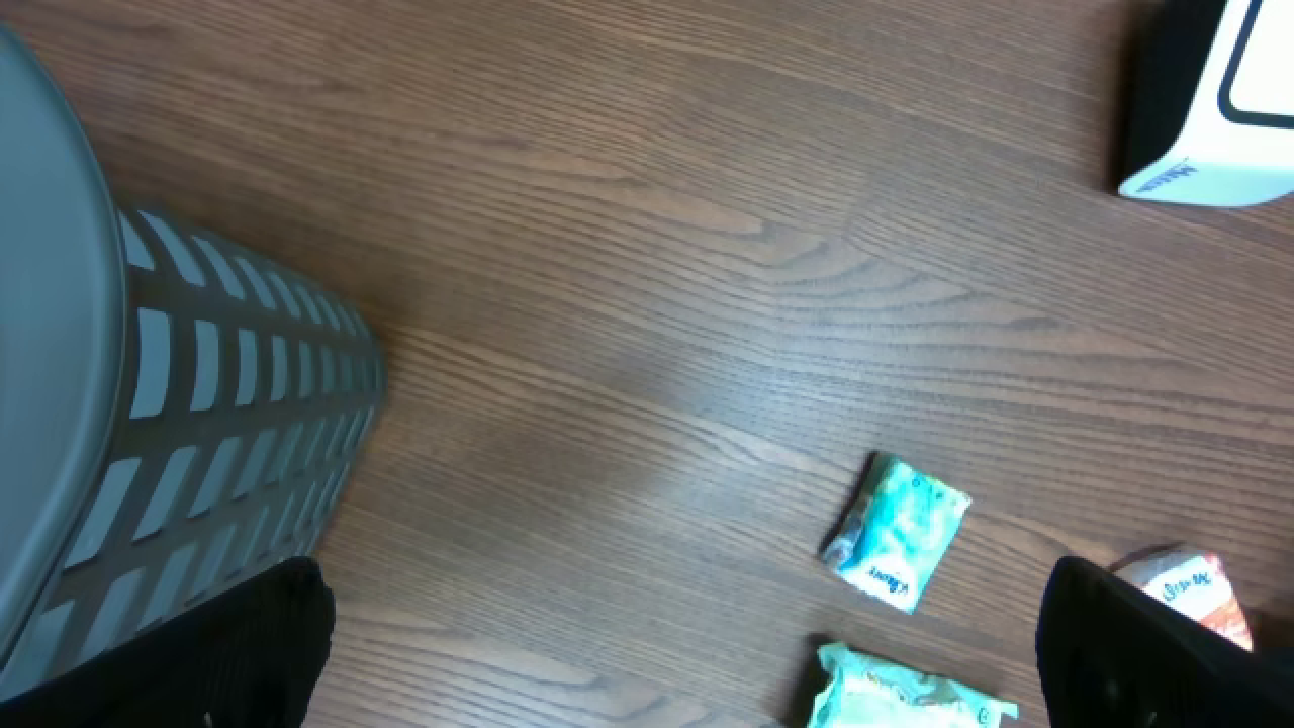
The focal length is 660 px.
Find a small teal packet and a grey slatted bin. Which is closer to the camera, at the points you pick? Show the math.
Small teal packet: at (892, 542), depth ≈ 35.4 cm
Grey slatted bin: at (195, 371), depth ≈ 17.4 cm
Compare the depths: 17.4 < 35.4
Answer: grey slatted bin
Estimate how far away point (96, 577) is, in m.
0.162
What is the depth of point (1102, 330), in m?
0.391
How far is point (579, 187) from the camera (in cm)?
38.6
